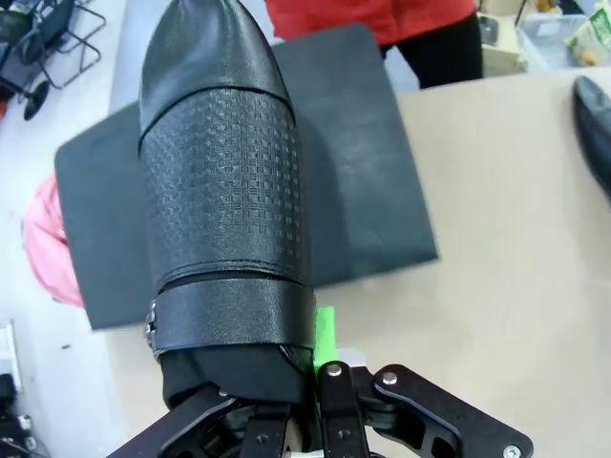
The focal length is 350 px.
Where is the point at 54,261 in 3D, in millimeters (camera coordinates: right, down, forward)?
(-646, 70, 721)

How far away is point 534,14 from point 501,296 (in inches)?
59.68

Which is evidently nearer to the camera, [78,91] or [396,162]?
[396,162]

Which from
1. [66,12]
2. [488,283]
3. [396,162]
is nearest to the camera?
[396,162]

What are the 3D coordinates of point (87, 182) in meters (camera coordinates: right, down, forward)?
(-0.276, -0.065, 0.372)

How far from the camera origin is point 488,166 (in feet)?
1.230

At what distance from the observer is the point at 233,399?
0.304ft

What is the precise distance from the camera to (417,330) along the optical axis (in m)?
0.362

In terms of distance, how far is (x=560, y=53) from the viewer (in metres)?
1.222

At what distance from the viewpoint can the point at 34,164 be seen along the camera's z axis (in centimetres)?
190.4

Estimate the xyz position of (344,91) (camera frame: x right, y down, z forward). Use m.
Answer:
(0.036, -0.140, 0.318)

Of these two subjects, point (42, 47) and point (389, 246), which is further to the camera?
point (42, 47)

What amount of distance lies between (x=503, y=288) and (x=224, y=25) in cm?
37.2

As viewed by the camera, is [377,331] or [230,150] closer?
[230,150]

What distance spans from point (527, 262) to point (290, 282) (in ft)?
1.150

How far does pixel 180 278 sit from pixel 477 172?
1.231ft

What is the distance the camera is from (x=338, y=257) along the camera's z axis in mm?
331

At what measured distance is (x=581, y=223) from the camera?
1.095 ft

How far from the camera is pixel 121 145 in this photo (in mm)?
361

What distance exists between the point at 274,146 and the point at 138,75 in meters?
2.117

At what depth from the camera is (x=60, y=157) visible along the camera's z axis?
1.238 feet

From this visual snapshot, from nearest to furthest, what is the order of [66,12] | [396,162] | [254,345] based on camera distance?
[254,345] < [396,162] < [66,12]

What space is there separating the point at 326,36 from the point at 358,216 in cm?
18.9
